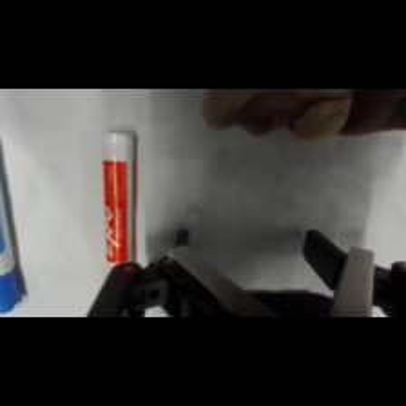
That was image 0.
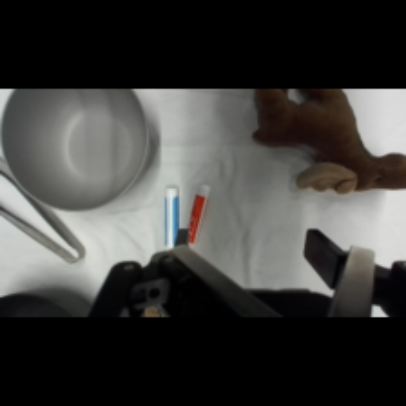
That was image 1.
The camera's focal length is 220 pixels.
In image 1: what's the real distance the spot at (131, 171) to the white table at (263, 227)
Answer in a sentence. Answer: distance from the spot at (131, 171) to the white table at (263, 227) is roughly 20.6 cm
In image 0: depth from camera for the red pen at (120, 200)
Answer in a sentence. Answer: The z-distance from the camera to the red pen at (120, 200) is 13.4 cm.
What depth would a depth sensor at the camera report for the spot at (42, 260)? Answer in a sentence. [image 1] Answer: From the lens, the spot at (42, 260) is about 32.4 cm away.
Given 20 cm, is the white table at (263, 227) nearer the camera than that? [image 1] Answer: No.
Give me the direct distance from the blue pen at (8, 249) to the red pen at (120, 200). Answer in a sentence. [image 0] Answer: The 3D distance between the blue pen at (8, 249) and the red pen at (120, 200) comes to 8.7 cm.
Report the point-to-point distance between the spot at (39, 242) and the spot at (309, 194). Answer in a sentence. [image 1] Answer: Taking depth into account, the spot at (39, 242) and the spot at (309, 194) are 39.5 cm apart.
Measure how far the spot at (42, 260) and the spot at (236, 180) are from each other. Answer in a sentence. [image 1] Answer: Going straight from the spot at (42, 260) to the spot at (236, 180) covers 30.8 cm.
